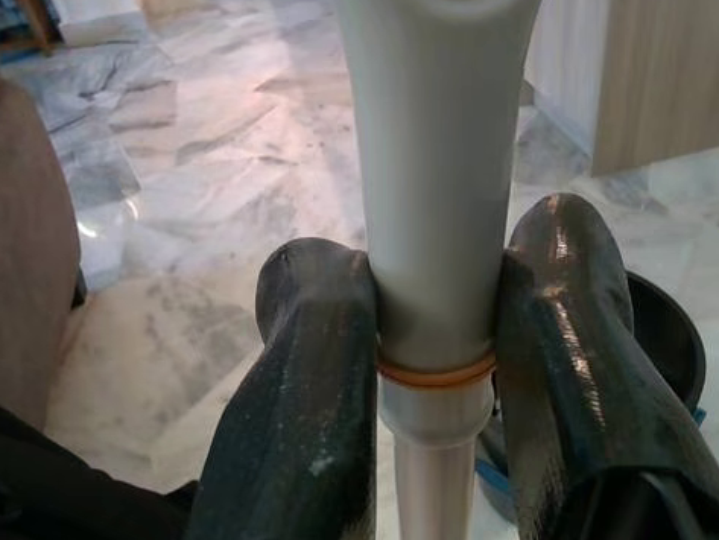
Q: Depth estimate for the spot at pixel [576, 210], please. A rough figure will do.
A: Depth: 10cm.
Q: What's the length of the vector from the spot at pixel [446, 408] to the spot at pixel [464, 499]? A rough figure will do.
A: Straight line: 4cm.
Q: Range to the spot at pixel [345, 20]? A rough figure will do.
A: Around 7cm.
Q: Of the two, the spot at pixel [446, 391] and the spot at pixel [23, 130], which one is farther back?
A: The spot at pixel [23, 130], by depth.
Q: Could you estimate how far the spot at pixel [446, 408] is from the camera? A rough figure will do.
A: About 11cm.
